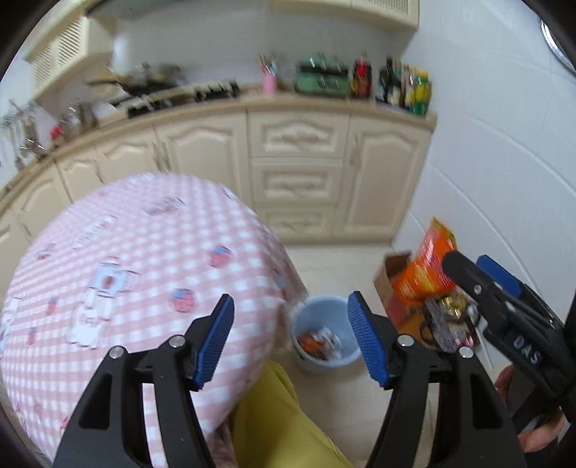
- Find the pink checked cloth and give the pixel. Write n/a for anything that's not in the picture.
- (x=137, y=274)
- What's the distance to the yellow-clad leg from the camera position in centimeters? Roughly is fine. Use a full sentence. Write n/a for anything that's not in the picture.
- The depth of the yellow-clad leg is 26cm.
- Where in the image do you see the light blue trash bin, and how far from the camera (in centimeters)? Write n/a for anything that's not in the picture.
- (x=326, y=333), 81cm
